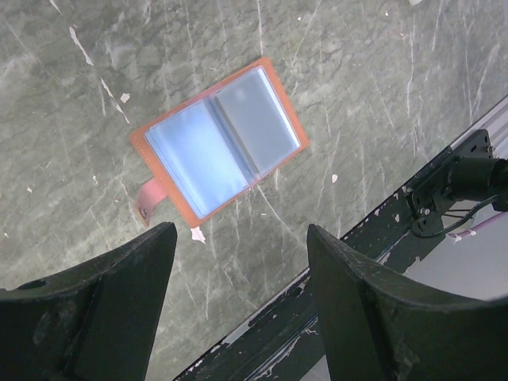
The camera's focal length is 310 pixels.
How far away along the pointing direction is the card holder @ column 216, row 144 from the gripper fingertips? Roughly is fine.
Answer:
14 cm forward.
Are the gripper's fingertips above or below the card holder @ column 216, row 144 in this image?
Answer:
The gripper's fingertips appear below the card holder @ column 216, row 144 in the image.
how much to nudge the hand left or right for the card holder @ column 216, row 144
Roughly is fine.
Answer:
Roughly 4 cm left.
